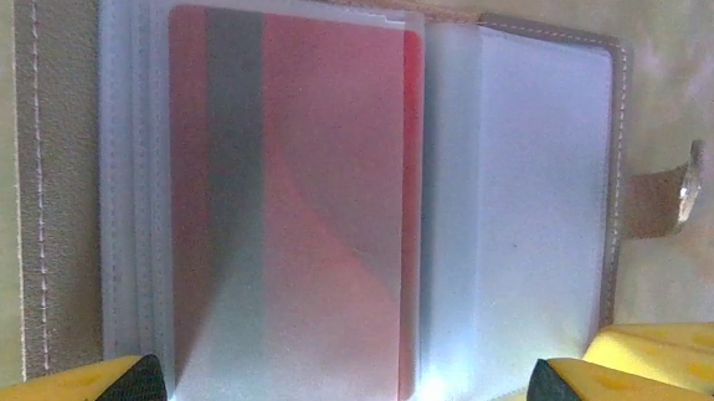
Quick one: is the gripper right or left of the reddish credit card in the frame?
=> right
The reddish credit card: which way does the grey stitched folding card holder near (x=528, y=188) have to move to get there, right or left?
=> left
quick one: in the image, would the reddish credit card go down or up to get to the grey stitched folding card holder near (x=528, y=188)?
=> down
